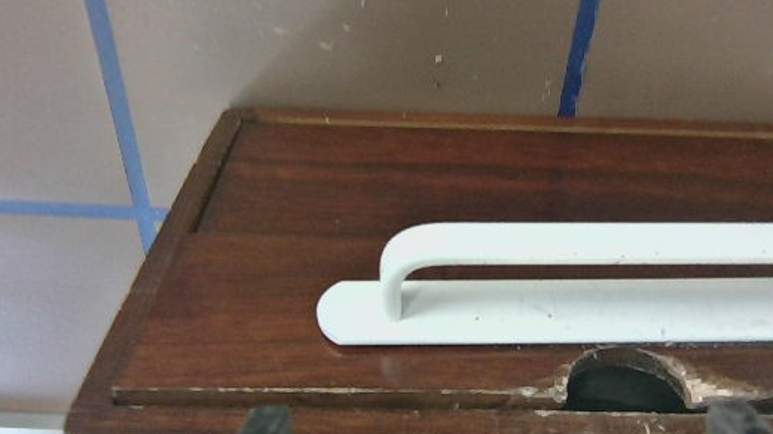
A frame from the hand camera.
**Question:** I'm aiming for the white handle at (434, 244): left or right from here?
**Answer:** Left.

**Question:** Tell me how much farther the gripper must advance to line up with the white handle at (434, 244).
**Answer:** 65 mm.

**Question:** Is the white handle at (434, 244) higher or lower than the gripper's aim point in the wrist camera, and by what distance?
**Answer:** Up by 24 mm.

